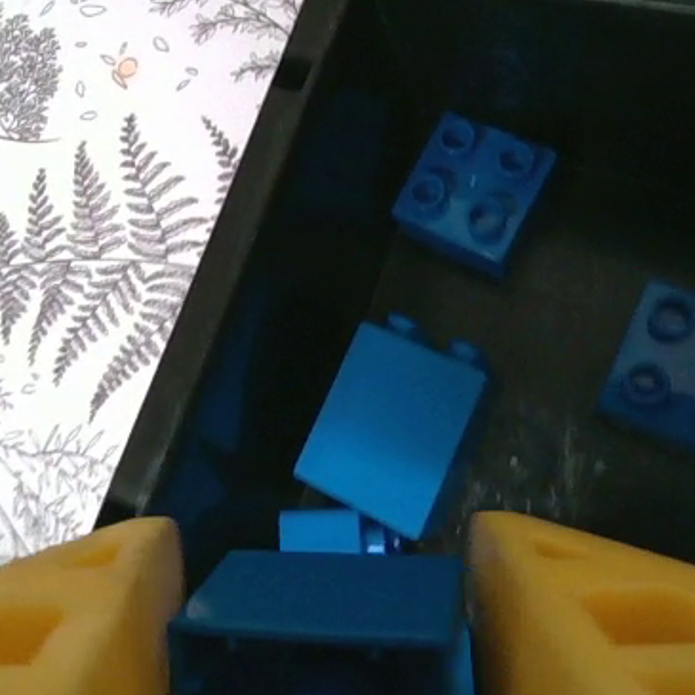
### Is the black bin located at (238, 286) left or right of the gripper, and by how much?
1.5 centimeters left, more or less.

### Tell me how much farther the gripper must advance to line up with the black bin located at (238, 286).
Roughly 5.5 centimeters ahead of the tips.

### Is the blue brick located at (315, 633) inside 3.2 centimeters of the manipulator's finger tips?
Yep.

